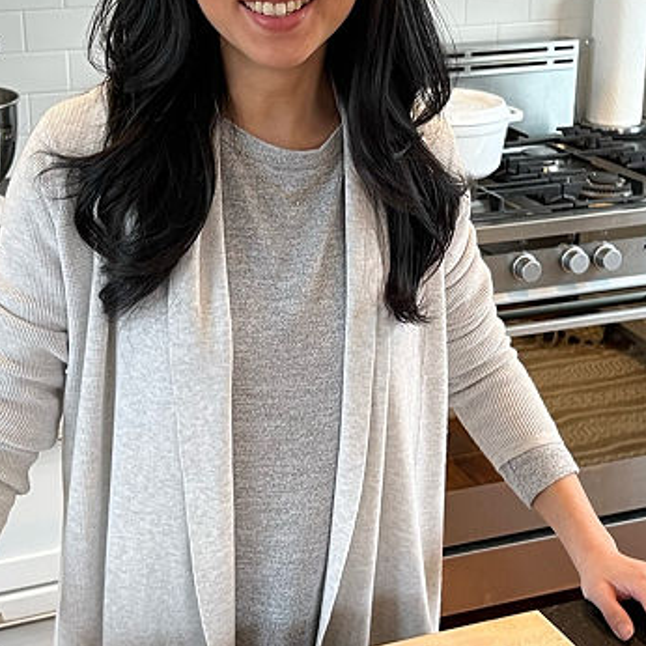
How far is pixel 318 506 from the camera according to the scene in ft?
4.37

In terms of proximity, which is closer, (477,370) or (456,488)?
(477,370)

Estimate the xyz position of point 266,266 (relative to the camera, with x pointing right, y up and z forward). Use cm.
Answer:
(-5, 5, 130)

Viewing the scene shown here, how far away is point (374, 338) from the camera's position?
4.29 feet

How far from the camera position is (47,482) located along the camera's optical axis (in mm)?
2416

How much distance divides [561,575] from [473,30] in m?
1.28

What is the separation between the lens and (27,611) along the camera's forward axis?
2473 millimetres

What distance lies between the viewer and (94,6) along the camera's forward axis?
2.86 m

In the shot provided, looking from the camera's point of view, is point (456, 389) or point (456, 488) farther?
point (456, 488)

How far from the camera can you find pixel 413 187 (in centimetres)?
132

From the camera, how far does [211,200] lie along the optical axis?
1.26 m

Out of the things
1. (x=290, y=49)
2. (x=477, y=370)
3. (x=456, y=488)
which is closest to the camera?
(x=290, y=49)

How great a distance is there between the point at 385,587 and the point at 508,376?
0.83ft

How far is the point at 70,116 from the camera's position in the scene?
4.18 ft

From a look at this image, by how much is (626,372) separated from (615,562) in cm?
161

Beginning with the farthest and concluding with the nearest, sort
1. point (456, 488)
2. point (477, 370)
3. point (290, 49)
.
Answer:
point (456, 488), point (477, 370), point (290, 49)

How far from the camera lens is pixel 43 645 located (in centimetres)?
253

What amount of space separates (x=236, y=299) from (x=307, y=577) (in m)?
0.29

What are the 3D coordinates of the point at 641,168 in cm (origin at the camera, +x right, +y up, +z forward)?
(69, 33, 299)

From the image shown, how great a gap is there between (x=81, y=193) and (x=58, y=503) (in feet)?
4.37

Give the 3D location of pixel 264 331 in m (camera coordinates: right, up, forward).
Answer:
(-0.06, -0.01, 1.29)

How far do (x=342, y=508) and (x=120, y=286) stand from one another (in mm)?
303
